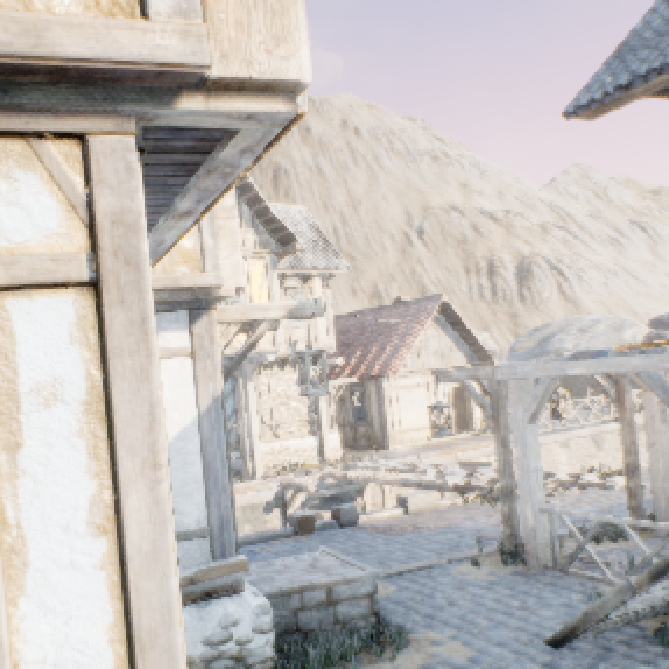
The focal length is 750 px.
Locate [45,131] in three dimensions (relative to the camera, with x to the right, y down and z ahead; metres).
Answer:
(-0.87, -0.60, 2.19)

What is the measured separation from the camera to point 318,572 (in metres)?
8.88

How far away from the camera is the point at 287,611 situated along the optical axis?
8180mm

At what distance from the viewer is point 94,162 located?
7.39ft

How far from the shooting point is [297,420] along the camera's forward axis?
89.0 feet

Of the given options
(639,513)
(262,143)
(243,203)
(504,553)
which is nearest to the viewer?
(262,143)

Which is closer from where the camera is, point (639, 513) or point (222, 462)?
point (222, 462)

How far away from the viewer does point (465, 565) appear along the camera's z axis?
11.5m

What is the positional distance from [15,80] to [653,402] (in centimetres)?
1204

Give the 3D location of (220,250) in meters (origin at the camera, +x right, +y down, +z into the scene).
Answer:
(-1.12, -0.78, 7.07)

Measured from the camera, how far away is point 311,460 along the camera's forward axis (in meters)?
27.1

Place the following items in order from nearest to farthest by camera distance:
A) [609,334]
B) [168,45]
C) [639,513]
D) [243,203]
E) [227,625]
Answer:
[168,45] → [227,625] → [639,513] → [243,203] → [609,334]

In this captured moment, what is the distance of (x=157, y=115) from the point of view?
7.70 ft

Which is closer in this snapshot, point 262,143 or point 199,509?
point 262,143

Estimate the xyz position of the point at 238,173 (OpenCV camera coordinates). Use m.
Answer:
(-0.41, -0.66, 3.09)

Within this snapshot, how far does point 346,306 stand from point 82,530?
7760 cm

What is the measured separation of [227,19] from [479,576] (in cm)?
991

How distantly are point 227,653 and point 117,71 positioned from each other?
621cm

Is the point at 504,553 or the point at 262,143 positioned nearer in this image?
the point at 262,143

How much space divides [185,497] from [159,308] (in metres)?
1.88

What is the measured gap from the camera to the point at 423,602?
981cm

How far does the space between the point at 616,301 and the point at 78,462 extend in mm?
83044

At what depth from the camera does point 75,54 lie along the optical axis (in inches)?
81.0
